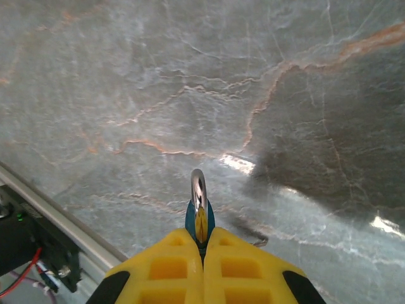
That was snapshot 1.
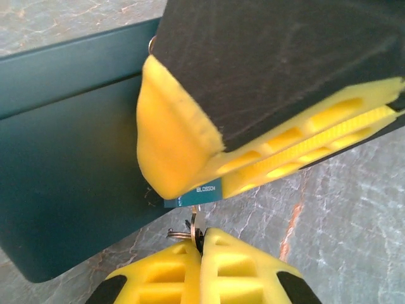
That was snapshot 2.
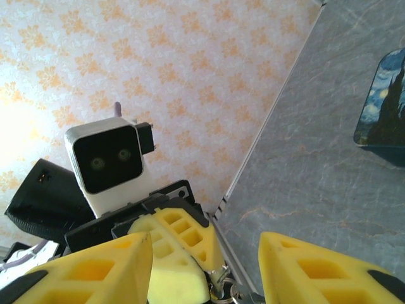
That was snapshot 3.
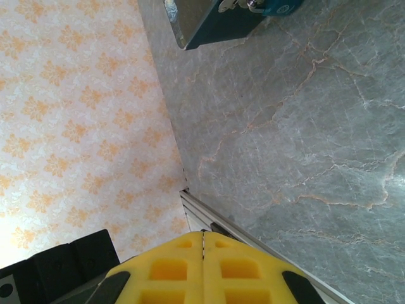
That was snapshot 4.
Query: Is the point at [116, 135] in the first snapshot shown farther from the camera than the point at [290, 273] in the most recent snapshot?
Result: Yes.
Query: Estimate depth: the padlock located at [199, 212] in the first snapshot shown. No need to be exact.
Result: 9 centimeters.
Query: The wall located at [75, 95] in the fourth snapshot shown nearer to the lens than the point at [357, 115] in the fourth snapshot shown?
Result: No.
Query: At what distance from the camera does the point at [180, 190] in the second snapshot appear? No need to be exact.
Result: 7 centimeters.
